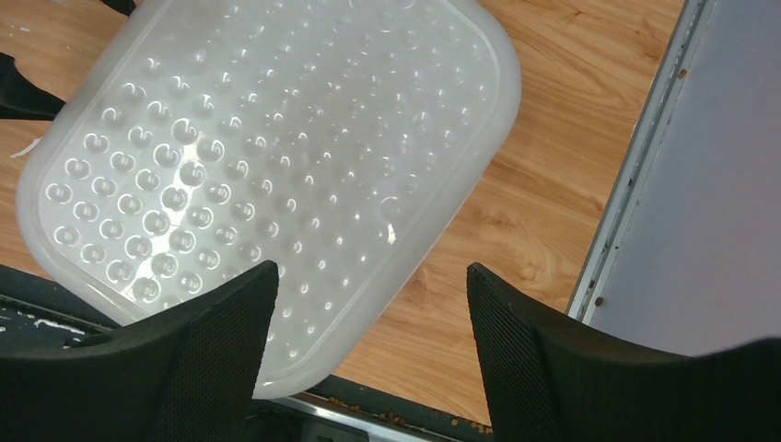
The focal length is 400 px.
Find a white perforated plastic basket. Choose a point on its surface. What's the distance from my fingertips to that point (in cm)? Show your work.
Where the fingertips would meet: pixel (371, 271), depth ≈ 14.9 cm
White perforated plastic basket: pixel (277, 131), depth ≈ 24.0 cm
Ahead = object depth - fingertip depth = 24.0 - 14.9 = 9.1 cm
Right of the fingertips ≈ -6.0 cm
Down from the fingertips ≈ -7.3 cm
Distance = √(ahead² + right² + down²) = √(9.1² + (-6.0)² + (-7.3)²) = 13.1 cm
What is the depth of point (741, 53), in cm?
38.6
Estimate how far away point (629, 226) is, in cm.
43.0
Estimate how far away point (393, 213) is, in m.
0.241
